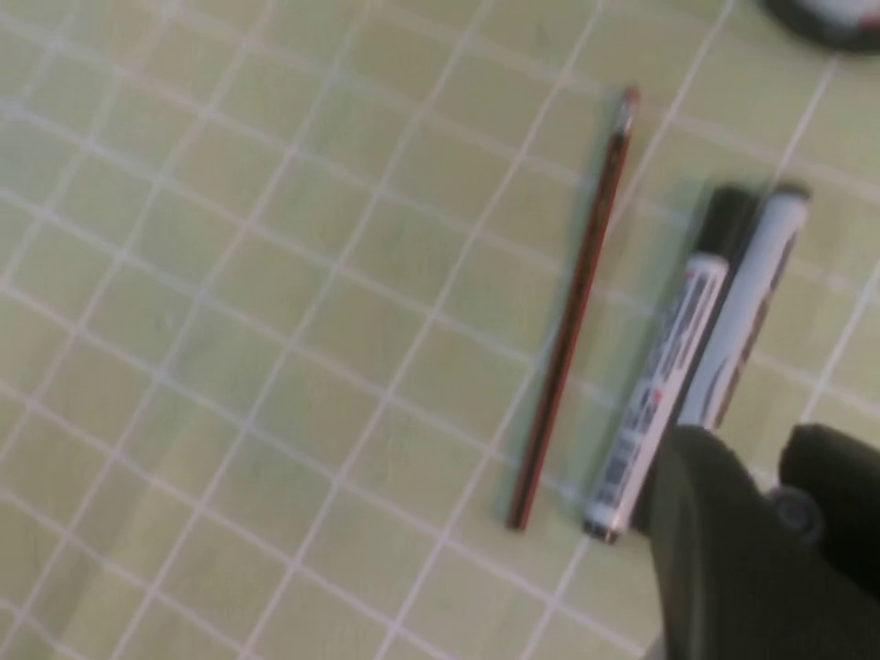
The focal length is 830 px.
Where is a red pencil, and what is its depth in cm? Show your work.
Location: (615, 151)
Endpoints: (515, 528), (633, 88)
Size in the image = sqrt((633 - 515)^2 + (528 - 88)^2) = 456 px
True size: about 18.6 cm
Distance = focal length * true size / size in the image = 830 * 18.6 / 456 = 33.9 cm
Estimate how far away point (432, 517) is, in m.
0.33
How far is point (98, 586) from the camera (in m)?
0.35
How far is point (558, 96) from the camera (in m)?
0.35
